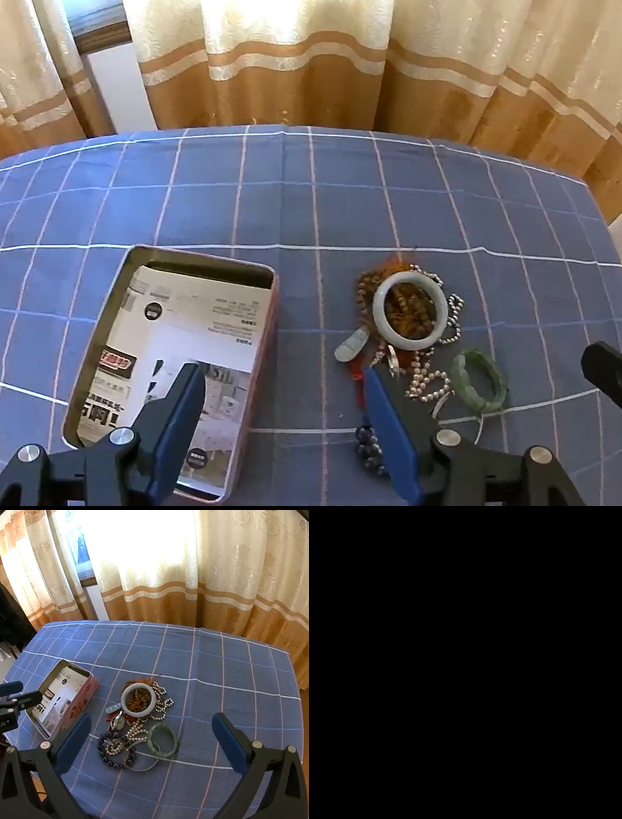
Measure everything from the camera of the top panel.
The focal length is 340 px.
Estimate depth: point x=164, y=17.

Looking through the camera, point x=164, y=17 is about 53.9cm away.

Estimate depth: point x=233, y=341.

Looking through the camera, point x=233, y=341 is about 29.6cm away.

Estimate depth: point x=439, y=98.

Looking through the camera, point x=439, y=98 is about 73.0cm away.

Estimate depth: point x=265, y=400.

Looking through the camera, point x=265, y=400 is about 26.9cm away.

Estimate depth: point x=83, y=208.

Looking through the camera, point x=83, y=208 is about 36.8cm away.

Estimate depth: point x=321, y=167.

Looking through the camera, point x=321, y=167 is about 42.3cm away.

